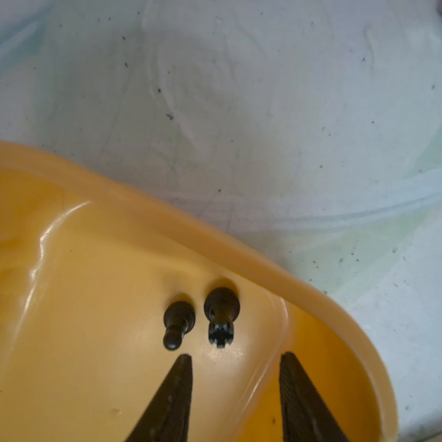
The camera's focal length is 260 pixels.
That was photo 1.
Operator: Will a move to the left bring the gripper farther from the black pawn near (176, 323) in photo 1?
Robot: no
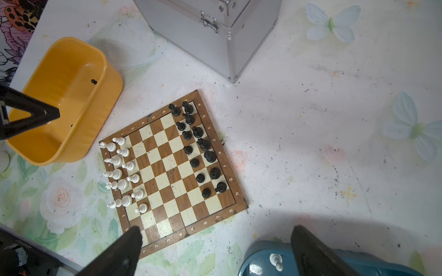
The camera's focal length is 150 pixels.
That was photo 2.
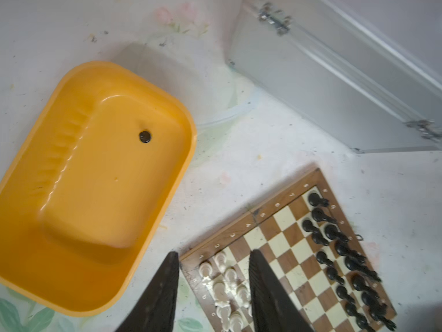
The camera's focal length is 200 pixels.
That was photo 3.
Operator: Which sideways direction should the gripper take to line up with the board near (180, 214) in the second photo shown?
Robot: left
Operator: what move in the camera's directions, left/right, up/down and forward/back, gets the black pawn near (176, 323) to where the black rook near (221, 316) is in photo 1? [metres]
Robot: 0.022 m to the right, 0.007 m up, 0.011 m back
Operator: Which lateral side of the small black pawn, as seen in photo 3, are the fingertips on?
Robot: left
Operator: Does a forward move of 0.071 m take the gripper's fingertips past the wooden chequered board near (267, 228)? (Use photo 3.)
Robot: no
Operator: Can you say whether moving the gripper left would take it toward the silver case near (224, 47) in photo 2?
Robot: no
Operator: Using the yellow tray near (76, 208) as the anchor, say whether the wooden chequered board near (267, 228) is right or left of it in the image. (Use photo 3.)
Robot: right
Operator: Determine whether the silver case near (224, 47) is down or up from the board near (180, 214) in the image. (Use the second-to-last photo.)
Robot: up
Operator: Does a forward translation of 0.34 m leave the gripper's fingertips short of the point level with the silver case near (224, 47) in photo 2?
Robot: no
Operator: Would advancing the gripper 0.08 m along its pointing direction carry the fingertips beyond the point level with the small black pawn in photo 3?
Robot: no
